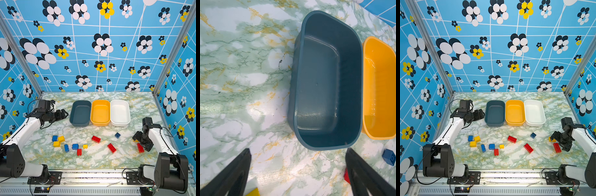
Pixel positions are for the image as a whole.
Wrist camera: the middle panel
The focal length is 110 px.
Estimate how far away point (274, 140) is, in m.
0.221
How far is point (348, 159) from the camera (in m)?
0.089
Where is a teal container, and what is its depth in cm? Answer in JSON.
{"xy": [320, 76], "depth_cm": 27.8}
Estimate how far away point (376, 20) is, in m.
0.425
